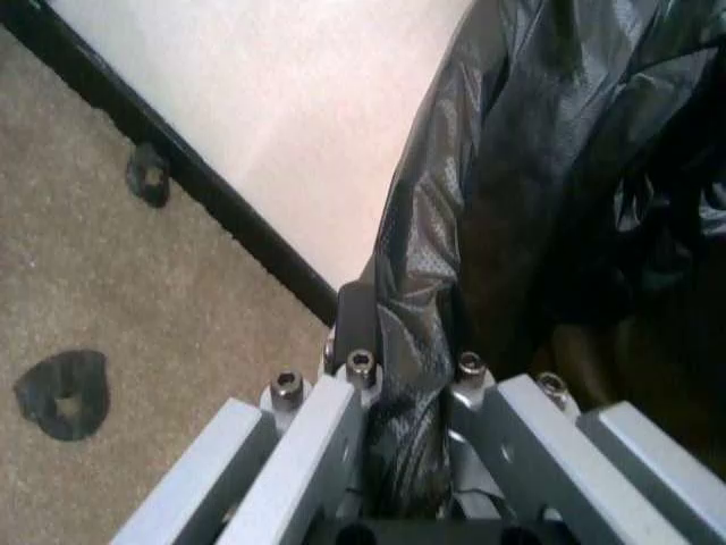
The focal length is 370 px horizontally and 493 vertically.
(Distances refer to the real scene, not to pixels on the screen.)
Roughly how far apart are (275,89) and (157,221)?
0.606 ft

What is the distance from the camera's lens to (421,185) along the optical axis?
107 millimetres

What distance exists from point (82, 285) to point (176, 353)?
10.0 cm

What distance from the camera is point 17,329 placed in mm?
308

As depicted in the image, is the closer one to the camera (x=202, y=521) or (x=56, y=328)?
(x=202, y=521)

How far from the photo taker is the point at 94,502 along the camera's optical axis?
31.1 centimetres

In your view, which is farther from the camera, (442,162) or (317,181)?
(317,181)

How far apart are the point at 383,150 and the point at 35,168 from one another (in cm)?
34.0

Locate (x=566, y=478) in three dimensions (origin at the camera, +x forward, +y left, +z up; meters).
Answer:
(0.063, -0.036, -0.026)

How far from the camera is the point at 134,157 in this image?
413mm

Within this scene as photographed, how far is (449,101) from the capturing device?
0.109m

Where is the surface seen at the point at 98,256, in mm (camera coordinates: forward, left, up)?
(367, 265, 14)

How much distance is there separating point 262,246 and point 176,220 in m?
0.107

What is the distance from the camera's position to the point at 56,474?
0.299 meters

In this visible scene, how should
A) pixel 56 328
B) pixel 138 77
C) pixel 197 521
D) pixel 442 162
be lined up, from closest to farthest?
pixel 197 521
pixel 442 162
pixel 56 328
pixel 138 77

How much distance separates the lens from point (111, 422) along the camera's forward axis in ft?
1.100

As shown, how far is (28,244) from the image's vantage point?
33.0cm

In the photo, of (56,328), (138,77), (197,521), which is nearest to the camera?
(197,521)

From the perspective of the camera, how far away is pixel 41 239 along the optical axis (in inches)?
13.30

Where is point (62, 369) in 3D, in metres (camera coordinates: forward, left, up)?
(0.321, 0.263, -0.063)

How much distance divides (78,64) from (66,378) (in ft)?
0.808

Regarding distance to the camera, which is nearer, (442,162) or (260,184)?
(442,162)

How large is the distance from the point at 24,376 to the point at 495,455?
1.247 ft
